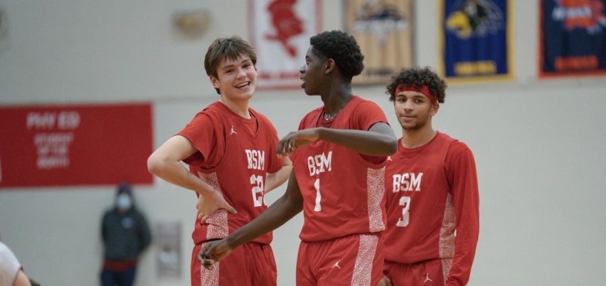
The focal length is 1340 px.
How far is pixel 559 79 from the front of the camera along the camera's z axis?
1592 cm

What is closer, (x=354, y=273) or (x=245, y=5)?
(x=354, y=273)

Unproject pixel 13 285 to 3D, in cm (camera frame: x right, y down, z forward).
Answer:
(-119, 59, 554)

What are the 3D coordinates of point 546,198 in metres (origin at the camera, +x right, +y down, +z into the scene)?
(2.90, 0.66, 16.00)

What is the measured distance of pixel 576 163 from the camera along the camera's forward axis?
15.8 meters

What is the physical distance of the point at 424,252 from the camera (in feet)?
24.7

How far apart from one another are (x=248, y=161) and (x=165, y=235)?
11.0 meters

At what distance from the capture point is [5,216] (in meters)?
19.7

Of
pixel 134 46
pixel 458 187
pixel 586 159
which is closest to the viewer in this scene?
pixel 458 187

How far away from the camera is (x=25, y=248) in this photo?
771 inches

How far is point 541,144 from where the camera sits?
1605 centimetres

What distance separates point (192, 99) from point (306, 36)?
6.42 feet

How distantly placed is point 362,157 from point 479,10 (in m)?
10.2

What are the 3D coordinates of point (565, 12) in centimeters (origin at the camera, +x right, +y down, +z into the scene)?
(309, -153, 1578)

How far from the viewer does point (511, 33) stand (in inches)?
637

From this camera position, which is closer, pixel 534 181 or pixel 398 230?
pixel 398 230

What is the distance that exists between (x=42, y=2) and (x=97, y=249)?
3.66 metres

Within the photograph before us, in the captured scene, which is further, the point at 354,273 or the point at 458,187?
the point at 458,187

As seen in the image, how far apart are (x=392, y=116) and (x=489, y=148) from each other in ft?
4.31

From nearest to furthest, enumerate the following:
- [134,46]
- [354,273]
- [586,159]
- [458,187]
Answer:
[354,273] < [458,187] < [586,159] < [134,46]

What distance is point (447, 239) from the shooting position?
762cm

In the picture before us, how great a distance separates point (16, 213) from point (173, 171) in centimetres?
1299

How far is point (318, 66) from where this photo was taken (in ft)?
21.4
